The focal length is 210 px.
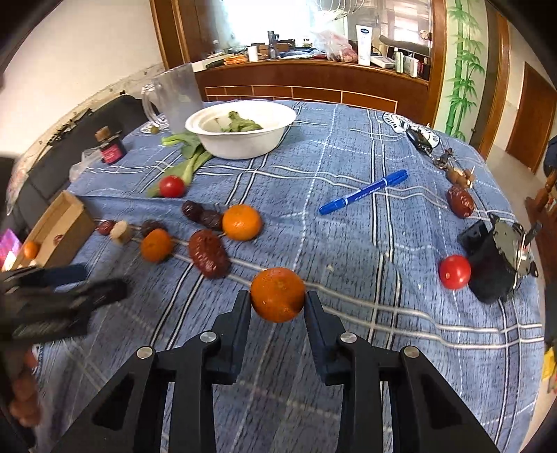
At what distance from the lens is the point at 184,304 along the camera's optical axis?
0.511 feet

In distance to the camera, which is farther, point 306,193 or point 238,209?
point 306,193

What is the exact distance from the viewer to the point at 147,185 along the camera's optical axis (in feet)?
0.859

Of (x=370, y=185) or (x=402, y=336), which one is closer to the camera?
(x=402, y=336)

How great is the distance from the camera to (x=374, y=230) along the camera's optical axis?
0.598 feet

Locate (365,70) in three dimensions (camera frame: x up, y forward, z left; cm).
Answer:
(57.1, 50.4, -30.3)

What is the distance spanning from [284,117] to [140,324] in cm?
29.8

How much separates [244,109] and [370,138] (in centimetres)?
20.9

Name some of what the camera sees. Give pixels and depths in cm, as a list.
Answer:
- pale ball (120,231): 19.5 cm
- blue pen (364,192): 20.8 cm
- orange tangerine (277,294): 10.8 cm
- white bowl (244,139): 22.9 cm
- red date (209,253): 16.2 cm
- small tomato (454,272): 12.5 cm

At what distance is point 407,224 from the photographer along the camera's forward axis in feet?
0.601

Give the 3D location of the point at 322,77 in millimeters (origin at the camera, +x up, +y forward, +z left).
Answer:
(588, 594, -170)

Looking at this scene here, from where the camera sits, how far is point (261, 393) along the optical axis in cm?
11.1

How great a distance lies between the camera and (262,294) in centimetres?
11.0

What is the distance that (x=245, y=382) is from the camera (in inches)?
4.62

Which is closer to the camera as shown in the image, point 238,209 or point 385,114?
point 238,209

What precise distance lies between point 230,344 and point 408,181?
25.6cm

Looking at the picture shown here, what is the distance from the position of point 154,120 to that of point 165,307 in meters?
0.396

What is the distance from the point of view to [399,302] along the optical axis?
12.9cm
